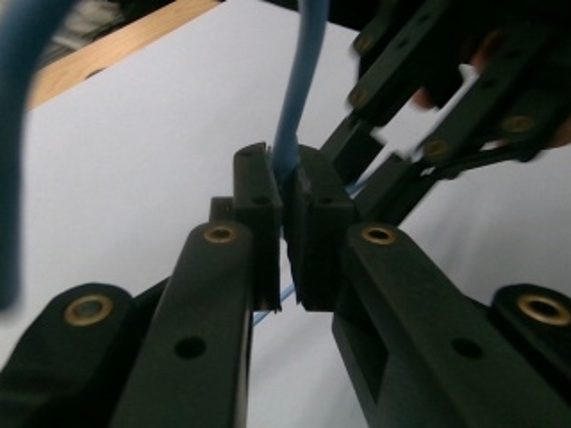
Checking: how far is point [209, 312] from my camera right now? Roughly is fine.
6cm.

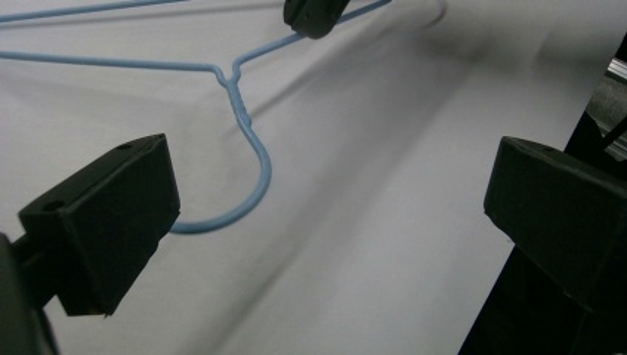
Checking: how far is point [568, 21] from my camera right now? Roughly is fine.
29cm.

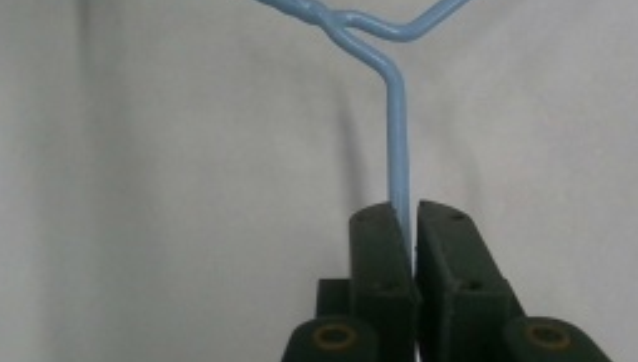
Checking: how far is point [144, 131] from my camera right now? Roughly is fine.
16cm.

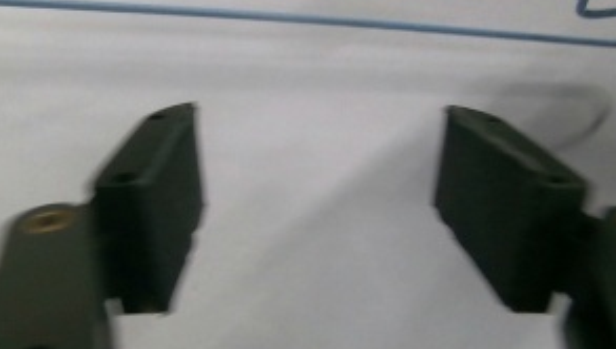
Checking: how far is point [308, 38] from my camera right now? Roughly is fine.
26cm.

